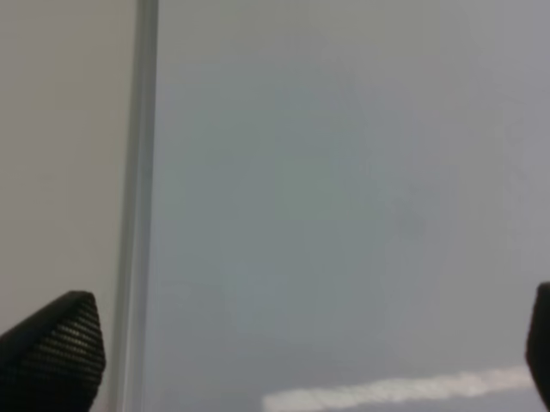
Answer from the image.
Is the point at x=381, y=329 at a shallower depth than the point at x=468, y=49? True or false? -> True.
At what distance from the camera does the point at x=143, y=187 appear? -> 18.3 in.
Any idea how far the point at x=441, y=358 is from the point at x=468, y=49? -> 12.2 in.
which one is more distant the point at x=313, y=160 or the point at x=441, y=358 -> The point at x=313, y=160.
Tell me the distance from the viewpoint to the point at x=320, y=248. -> 17.5 in.
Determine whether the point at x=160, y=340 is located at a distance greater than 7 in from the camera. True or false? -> True.
